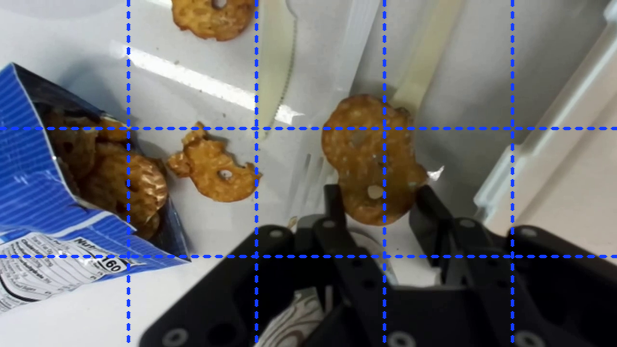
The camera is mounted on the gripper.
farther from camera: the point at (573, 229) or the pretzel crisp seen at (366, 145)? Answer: point at (573, 229)
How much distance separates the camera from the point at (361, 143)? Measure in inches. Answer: 6.2
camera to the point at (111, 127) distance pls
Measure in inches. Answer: 7.1
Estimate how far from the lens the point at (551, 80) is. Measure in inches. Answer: 6.5
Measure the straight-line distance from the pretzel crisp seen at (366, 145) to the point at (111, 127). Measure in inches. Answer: 5.1
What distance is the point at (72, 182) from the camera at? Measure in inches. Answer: 6.9
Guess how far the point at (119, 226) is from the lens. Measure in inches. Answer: 6.7
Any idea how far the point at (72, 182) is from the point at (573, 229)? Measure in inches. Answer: 10.2
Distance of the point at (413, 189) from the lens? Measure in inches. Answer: 6.3
